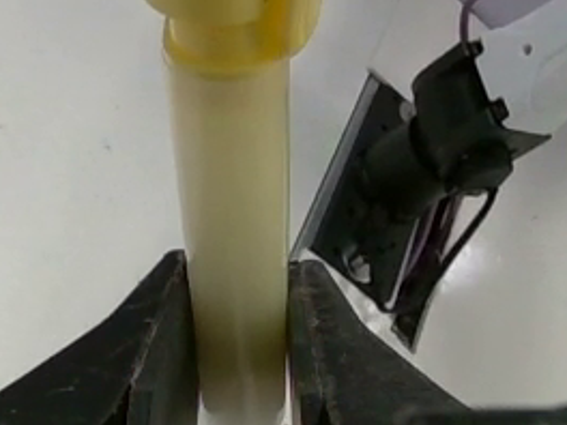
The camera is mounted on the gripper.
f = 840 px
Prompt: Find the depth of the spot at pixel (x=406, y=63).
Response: The spot at pixel (x=406, y=63) lies at roughly 75.1cm from the camera.

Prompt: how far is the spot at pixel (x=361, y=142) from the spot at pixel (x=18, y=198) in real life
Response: The direct distance between the spot at pixel (x=18, y=198) and the spot at pixel (x=361, y=142) works out to 29.2cm.

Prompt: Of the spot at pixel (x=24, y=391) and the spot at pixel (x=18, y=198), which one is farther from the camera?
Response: Of the spot at pixel (x=18, y=198) and the spot at pixel (x=24, y=391), the one with the larger depth is the spot at pixel (x=18, y=198).

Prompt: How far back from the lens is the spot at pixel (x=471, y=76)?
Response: The distance from the camera to the spot at pixel (x=471, y=76) comes out to 53.0cm.

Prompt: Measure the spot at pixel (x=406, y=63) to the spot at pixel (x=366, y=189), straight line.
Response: The spot at pixel (x=366, y=189) lies at a distance from the spot at pixel (x=406, y=63) of about 17.7cm.

